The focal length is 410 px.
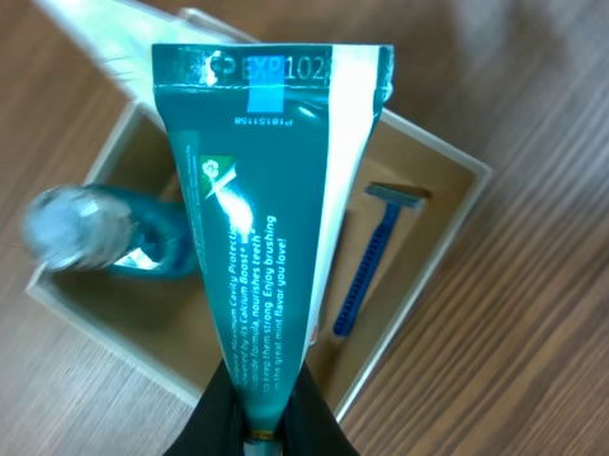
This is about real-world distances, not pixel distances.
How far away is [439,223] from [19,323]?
0.34 m

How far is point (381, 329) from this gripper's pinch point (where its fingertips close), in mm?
147

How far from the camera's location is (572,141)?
31.5 centimetres

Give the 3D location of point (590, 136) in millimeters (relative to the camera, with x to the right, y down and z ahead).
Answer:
(206, -67, 315)

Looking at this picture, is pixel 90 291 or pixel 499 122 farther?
pixel 499 122

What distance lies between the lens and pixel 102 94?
1.077ft

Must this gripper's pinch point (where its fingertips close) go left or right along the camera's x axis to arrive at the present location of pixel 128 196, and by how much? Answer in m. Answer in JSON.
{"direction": "left", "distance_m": 0.072}

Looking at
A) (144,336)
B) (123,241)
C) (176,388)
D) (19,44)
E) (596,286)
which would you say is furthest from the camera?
(19,44)

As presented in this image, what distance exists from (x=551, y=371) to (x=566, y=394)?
0.061ft

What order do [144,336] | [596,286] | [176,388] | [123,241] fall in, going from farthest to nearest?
[596,286] → [144,336] → [176,388] → [123,241]

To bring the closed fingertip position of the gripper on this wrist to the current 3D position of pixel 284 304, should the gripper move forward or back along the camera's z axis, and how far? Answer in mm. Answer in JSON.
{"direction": "back", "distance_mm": 29}

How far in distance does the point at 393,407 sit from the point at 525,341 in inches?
4.21

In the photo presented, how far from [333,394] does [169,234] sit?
5.81 inches

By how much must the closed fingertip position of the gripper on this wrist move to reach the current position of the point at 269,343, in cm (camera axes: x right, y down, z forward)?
(0.4, -1.5, -2.7)

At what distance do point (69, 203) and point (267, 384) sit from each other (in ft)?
0.39

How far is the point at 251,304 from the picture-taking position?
6.6cm

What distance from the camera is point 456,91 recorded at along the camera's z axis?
31.9 cm

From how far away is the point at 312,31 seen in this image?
32.4cm

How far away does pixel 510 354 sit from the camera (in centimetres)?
31.2

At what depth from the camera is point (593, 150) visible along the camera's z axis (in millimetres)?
315

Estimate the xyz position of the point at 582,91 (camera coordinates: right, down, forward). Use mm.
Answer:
(201, -99, 316)

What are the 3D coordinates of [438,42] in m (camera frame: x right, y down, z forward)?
(0.100, -0.141, 0.321)

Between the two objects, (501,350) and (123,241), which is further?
(501,350)

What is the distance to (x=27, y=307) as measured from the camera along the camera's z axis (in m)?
0.32

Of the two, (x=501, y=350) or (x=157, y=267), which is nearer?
(x=157, y=267)

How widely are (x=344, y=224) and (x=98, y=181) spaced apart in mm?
176

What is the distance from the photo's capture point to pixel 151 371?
0.22 meters
